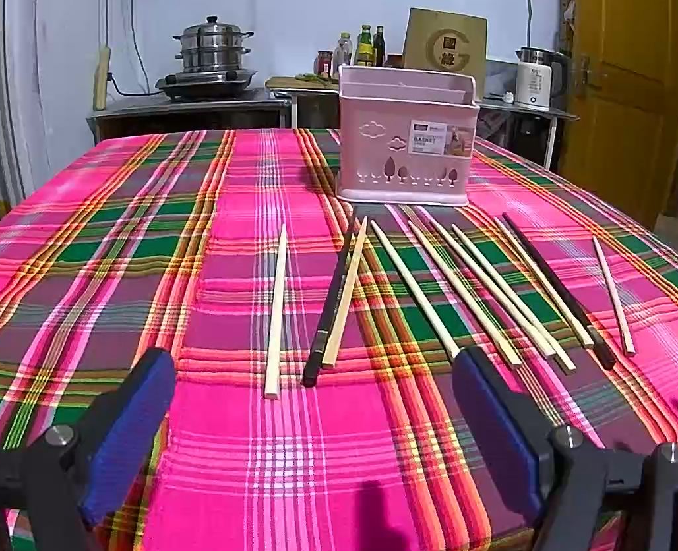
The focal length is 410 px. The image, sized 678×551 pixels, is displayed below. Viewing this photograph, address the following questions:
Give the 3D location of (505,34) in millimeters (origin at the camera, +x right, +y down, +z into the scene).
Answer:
(811, -1109, 1551)

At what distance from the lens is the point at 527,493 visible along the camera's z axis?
0.213 feet

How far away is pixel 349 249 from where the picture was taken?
32.7cm

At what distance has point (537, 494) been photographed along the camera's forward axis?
0.06 meters

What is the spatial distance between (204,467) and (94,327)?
128 mm

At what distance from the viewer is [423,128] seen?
0.38m

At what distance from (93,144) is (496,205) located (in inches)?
54.51

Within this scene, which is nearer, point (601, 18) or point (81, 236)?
point (81, 236)

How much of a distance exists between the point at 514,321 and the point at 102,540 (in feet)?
0.85

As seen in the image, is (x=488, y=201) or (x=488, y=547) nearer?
(x=488, y=547)

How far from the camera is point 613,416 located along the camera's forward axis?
0.18m

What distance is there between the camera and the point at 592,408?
18.4cm

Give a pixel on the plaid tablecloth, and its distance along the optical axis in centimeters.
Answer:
(252, 448), 16.6 centimeters

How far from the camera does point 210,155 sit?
56.4cm

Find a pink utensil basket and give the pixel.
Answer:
(407, 135)

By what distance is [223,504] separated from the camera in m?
0.14

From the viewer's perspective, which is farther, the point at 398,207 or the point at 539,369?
the point at 398,207

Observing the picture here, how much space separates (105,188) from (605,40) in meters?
1.86

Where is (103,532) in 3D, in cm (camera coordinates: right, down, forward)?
(-9.0, 10.5, 11.7)
